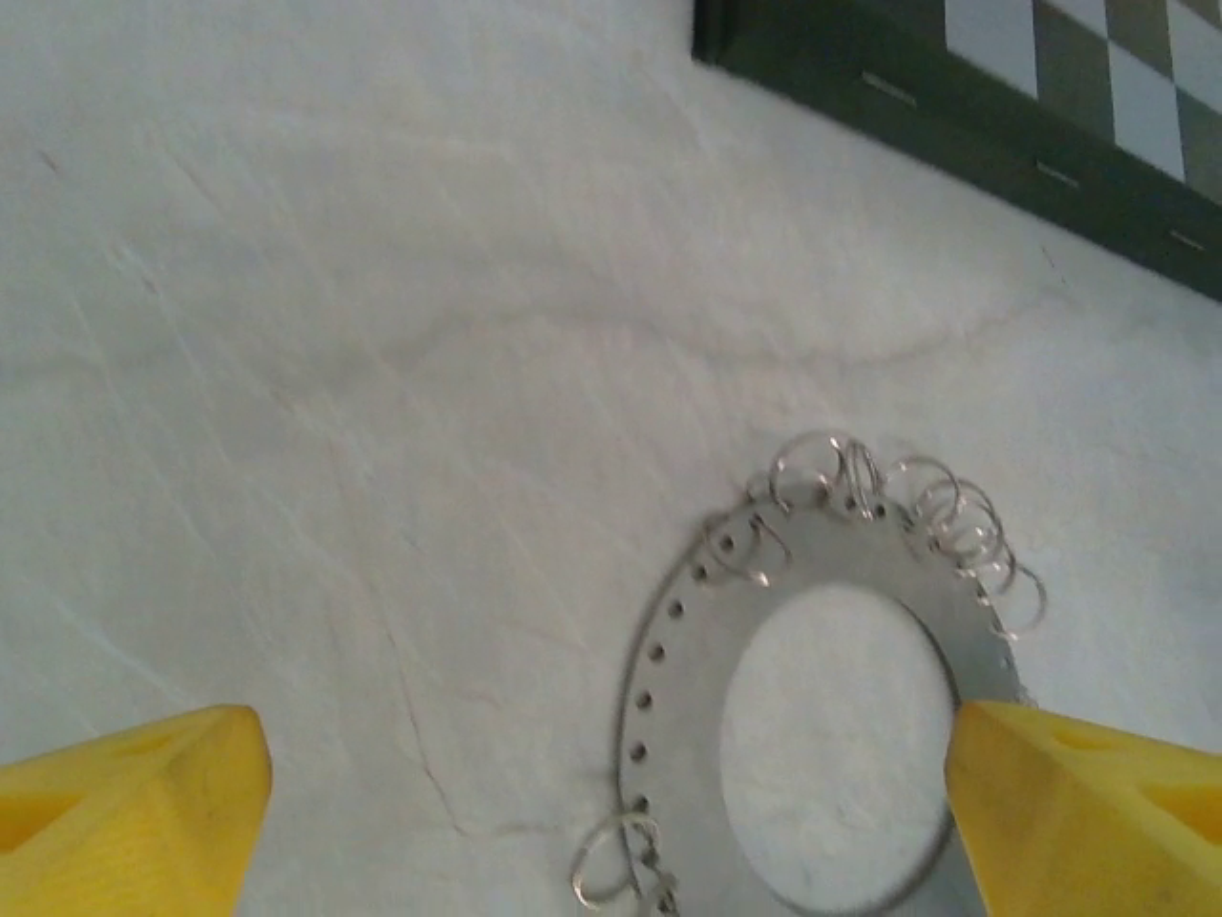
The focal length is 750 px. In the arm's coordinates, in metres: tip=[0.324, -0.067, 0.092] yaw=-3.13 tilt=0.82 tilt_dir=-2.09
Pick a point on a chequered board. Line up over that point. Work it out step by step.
Chequered board: at (1127, 67)
Where the gripper would land: (435, 702)
Offset right in the picture ≈ 0.217 m
Offset up in the picture ≈ 0.200 m
Picture right, in the arm's axes = (cos(yaw), sin(yaw)) = (cos(-3.13), sin(-3.13)) = (-1.000, -0.012)
Picture up, in the arm's axes = (-sin(yaw), cos(yaw)) = (0.012, -1.000)
Move = offset right × picture right + offset up × picture up = 0.217 × (-1.000, -0.012) + 0.200 × (0.012, -1.000) = (-0.215, -0.203) m
Goal = tip + move = (0.324, -0.067) + (-0.215, -0.203) = (0.109, -0.270) m
Distance to move = √((-0.215)² + (-0.203)²) = 0.296 m
Lined up before moving (within 0.02 m)? 0.296 ≥ 0.02, so no
